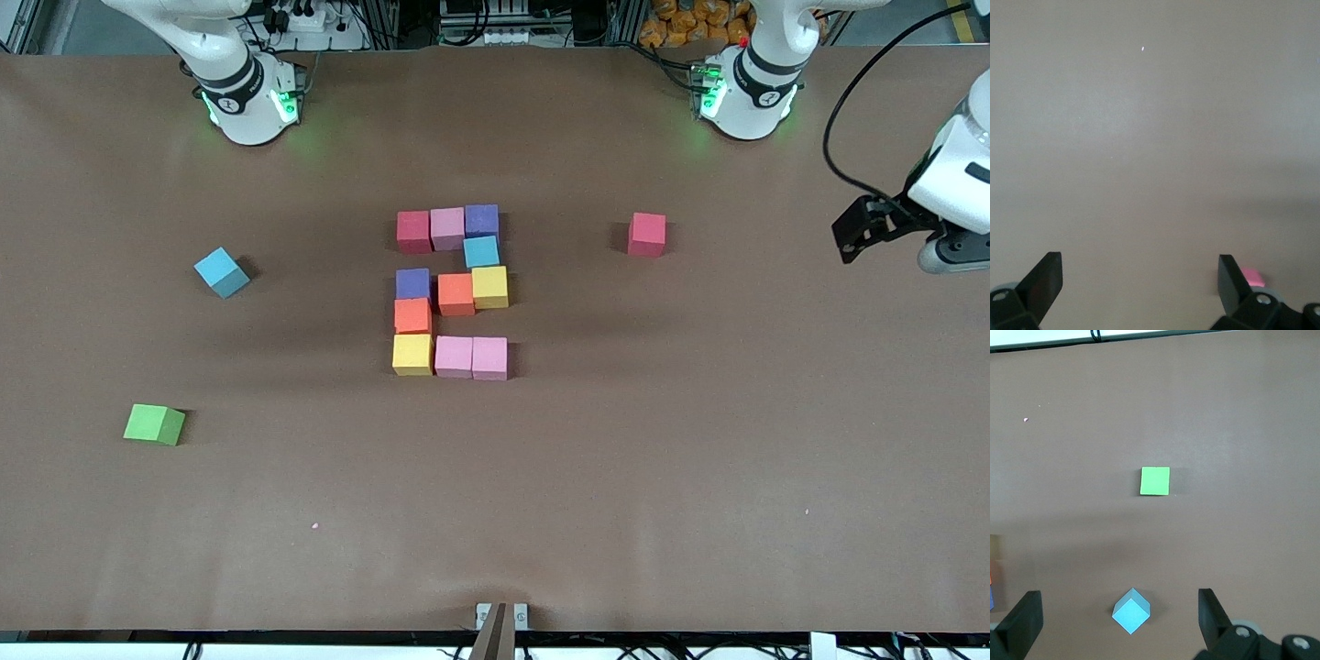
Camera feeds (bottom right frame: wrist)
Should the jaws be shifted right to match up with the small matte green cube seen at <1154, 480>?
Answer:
Yes.
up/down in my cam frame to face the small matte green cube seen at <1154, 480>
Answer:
Up.
